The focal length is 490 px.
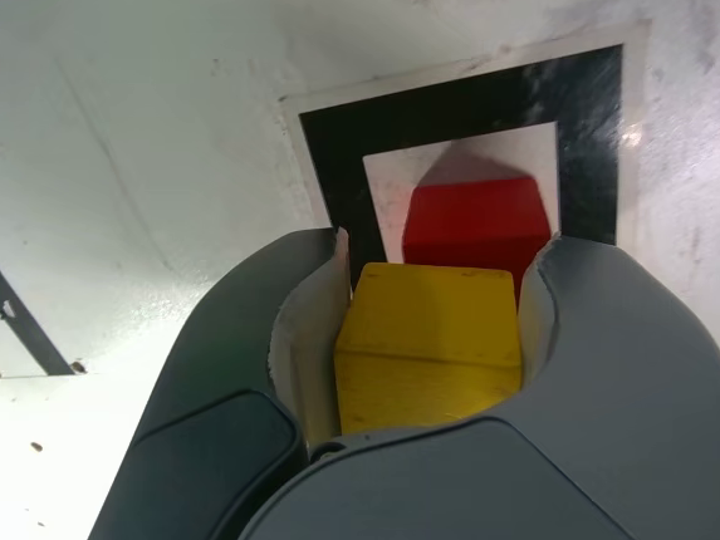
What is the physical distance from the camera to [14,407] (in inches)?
11.62

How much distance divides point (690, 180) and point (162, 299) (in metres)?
0.209

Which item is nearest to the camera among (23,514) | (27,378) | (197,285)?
(197,285)

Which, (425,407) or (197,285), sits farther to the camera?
(197,285)

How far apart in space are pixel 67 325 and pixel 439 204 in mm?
202

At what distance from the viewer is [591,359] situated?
0.228 ft

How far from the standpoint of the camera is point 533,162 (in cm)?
16.0

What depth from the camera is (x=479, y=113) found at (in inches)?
6.11

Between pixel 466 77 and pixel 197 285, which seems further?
pixel 197 285

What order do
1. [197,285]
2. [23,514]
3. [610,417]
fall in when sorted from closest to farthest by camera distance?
[610,417], [197,285], [23,514]

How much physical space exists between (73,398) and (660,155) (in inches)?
12.15

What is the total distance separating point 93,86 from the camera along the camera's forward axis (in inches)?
6.78

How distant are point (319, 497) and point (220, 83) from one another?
147 mm

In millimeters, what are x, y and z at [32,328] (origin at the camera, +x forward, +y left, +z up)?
(250, 172, -31)

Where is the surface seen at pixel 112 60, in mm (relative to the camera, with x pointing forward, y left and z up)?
(166, 85, 72)

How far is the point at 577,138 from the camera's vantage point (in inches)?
6.06

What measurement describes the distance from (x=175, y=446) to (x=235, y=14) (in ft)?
0.443

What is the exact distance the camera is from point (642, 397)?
2.50 inches

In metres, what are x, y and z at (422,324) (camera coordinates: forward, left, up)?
(0.110, -0.014, -0.012)

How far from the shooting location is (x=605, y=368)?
68 millimetres

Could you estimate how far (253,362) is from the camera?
0.253 feet

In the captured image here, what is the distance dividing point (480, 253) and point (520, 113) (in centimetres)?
5.2

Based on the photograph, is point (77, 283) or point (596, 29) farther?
point (77, 283)
